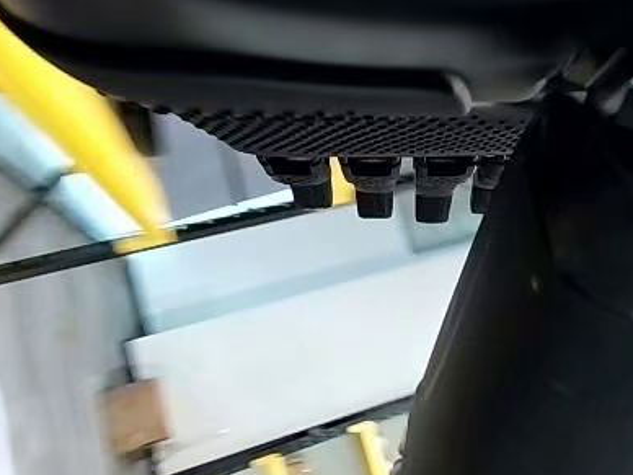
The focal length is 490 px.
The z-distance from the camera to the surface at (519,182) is 55 millimetres.
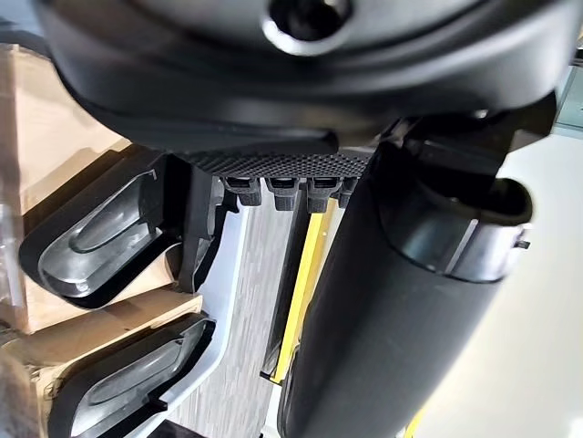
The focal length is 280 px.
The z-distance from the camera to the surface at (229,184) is 150 millimetres.
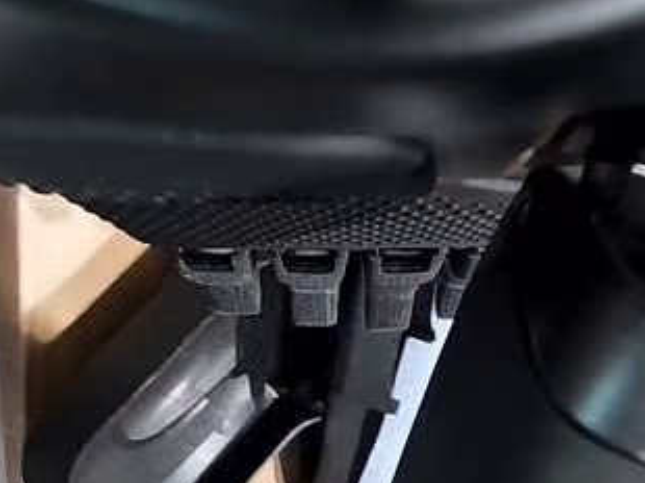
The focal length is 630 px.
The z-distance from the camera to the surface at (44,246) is 283 millimetres.
